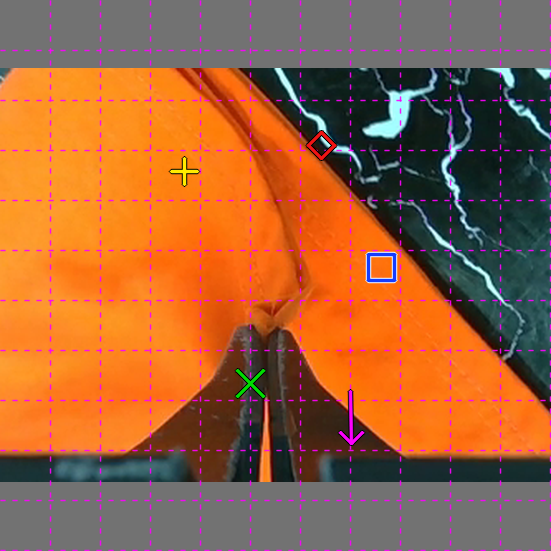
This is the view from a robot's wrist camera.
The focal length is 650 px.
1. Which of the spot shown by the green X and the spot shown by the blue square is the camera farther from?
The spot shown by the blue square.
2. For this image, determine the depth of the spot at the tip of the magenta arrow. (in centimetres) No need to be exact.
Approximately 8 cm.
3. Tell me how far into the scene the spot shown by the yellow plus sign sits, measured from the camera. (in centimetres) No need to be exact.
Approximately 20 cm.
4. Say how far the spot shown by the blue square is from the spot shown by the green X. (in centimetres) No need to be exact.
Approximately 10 cm.
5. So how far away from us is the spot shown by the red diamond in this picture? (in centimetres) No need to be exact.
Approximately 19 cm.
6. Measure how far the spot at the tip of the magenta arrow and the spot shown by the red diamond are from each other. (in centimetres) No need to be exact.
Approximately 12 cm.
